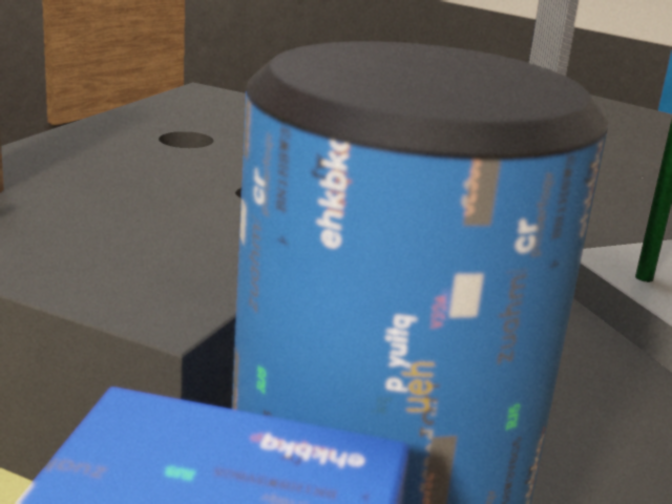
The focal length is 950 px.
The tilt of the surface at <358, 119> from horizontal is 45 deg.
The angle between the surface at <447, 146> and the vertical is 45 deg.
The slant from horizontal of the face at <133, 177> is 0 deg.
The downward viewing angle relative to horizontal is 24 deg.
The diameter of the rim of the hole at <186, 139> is 2.0 centimetres.
